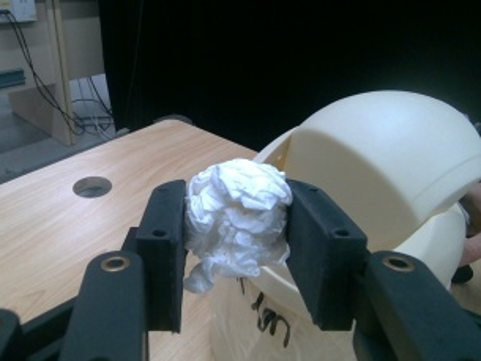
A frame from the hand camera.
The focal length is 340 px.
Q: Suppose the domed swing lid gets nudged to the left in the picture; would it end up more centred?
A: yes
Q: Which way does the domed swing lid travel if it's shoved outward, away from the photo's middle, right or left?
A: right
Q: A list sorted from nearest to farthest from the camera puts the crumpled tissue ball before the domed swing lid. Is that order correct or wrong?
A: correct
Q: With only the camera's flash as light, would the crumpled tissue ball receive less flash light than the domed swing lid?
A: no
